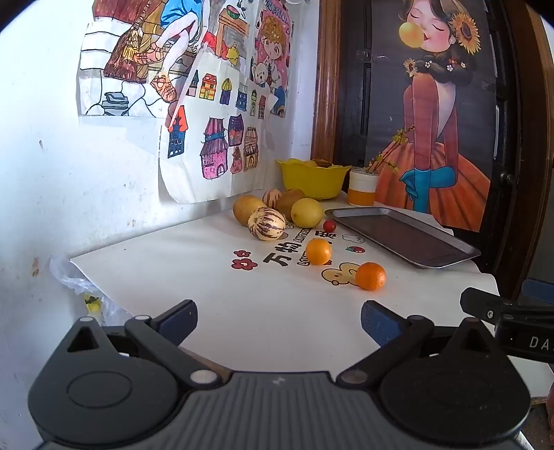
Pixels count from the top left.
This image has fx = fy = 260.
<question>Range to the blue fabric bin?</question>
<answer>I don't see a blue fabric bin.</answer>
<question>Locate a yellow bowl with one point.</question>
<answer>(313,178)</answer>
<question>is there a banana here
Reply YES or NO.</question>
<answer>NO</answer>
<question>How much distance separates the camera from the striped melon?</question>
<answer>It's roughly 34.9 centimeters from the lens.</answer>
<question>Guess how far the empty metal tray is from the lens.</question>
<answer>The camera is 45.2 centimeters from the empty metal tray.</answer>
